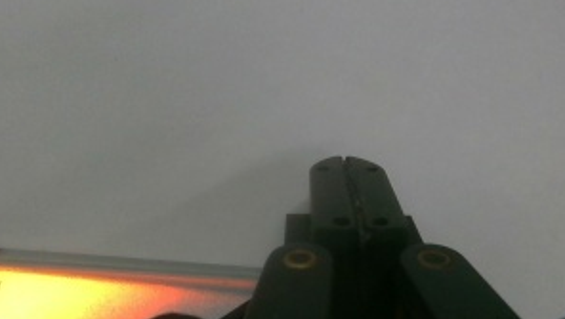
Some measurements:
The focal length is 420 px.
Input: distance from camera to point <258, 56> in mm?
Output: 130
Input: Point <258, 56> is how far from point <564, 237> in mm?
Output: 110
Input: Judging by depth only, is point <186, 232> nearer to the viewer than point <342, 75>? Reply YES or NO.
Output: YES
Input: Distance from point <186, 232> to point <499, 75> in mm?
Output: 120
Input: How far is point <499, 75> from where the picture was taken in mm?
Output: 145
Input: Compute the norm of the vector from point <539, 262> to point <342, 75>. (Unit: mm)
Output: 82
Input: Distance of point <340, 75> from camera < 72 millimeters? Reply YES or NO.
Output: NO
